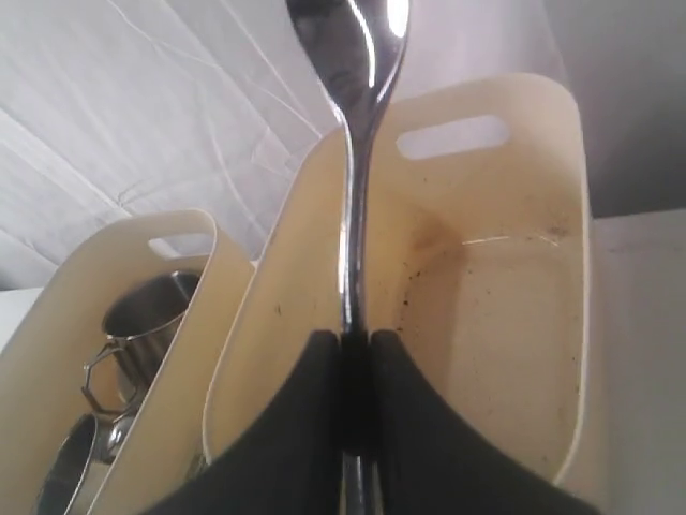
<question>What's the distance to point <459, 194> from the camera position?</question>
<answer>It's roughly 42.2cm from the lens.</answer>
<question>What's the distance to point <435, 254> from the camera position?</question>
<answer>It's roughly 45.8cm from the lens.</answer>
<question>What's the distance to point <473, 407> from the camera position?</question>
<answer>It's roughly 35.8cm from the lens.</answer>
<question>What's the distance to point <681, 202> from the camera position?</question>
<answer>It's roughly 44.8cm from the lens.</answer>
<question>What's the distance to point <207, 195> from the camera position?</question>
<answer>It's roughly 63.1cm from the lens.</answer>
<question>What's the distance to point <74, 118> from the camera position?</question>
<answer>It's roughly 56.6cm from the lens.</answer>
